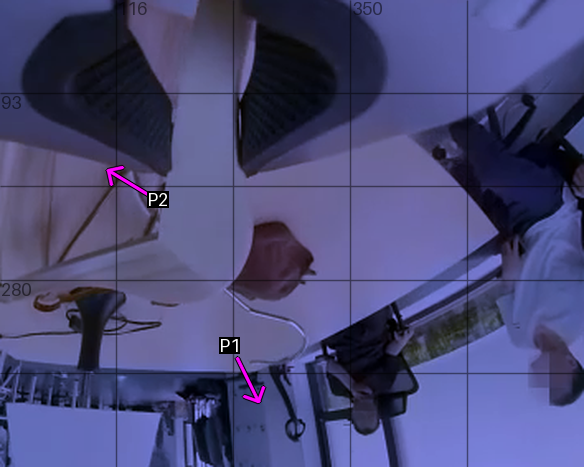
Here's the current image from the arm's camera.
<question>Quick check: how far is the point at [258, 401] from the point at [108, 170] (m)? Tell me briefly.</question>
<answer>Straight line: 2.72 m.</answer>
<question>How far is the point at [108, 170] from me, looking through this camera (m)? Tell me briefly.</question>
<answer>0.19 m.</answer>
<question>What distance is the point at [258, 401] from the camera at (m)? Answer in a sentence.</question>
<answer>I'd estimate 2.22 m.</answer>
